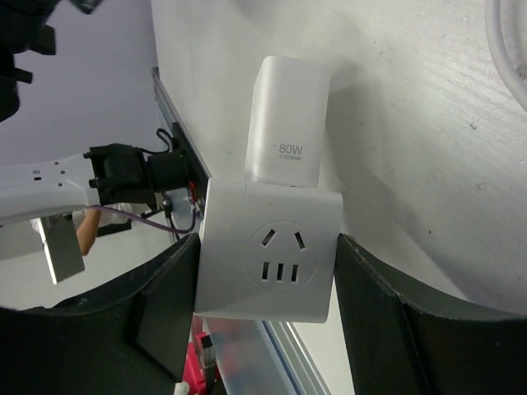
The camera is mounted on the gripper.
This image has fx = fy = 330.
Q: will need to grip the white cube socket at <269, 234>, how wide is it
In inches, please.
A: about 2.1 inches
Q: Please tell me the depth of the white cube socket at <269, 234> as seen from the camera. In inches, please.
A: about 5.1 inches
